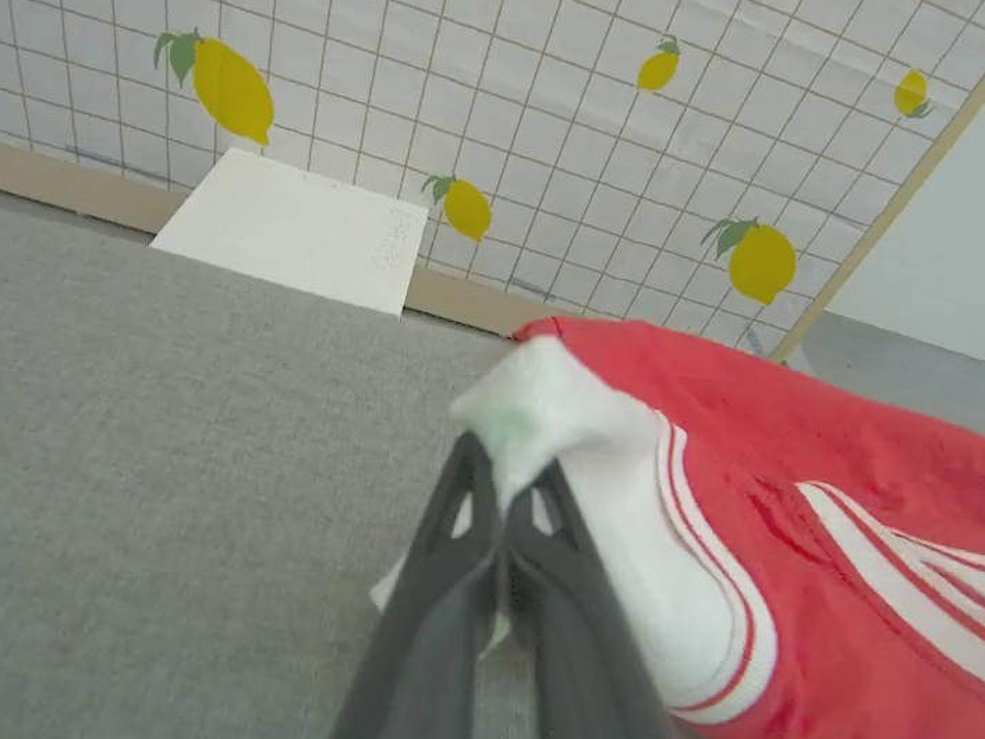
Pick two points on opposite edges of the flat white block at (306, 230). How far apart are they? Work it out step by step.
Real size ≈ 22.1 cm
Edge pixels: (190, 196), (415, 262)
Apparent size = √((415 − 190)² + (262 − 196)²) = 234 px
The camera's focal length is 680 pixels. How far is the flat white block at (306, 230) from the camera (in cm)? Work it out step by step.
Depth = focal length × real size / apparent size = 680 × 22.1 / 234 = 64.2 cm
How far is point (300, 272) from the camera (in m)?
0.597
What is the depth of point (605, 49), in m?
0.619
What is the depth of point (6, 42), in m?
0.646
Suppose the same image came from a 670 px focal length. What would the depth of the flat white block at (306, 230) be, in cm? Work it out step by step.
Depth = focal length × real size / apparent size = 670 × 22.1 / 234 = 63.3 cm
